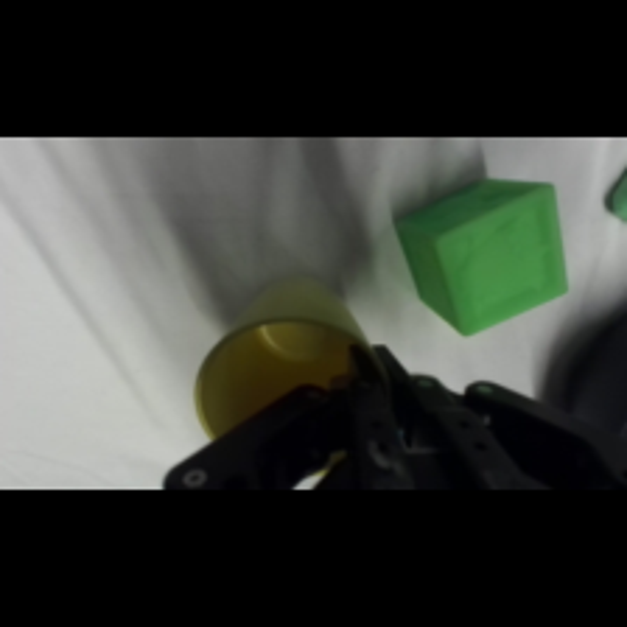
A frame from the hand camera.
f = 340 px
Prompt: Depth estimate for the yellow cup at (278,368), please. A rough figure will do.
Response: roughly 20 cm

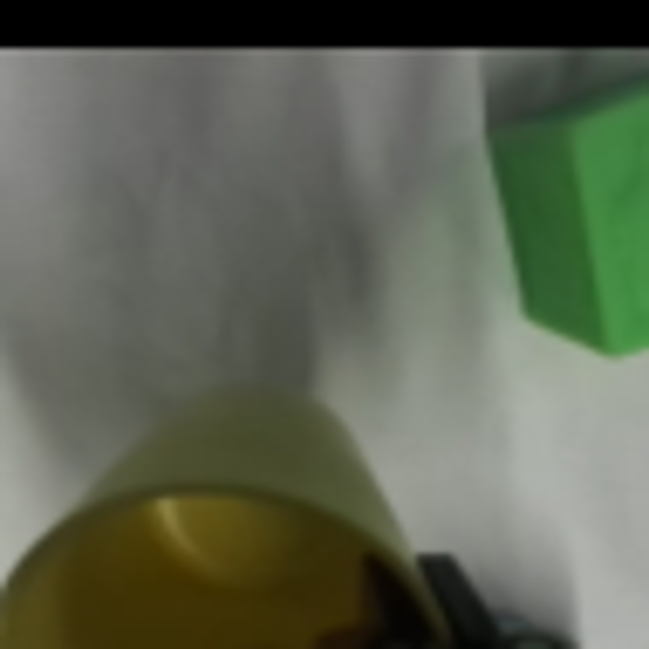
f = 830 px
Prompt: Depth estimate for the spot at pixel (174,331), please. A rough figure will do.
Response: roughly 23 cm

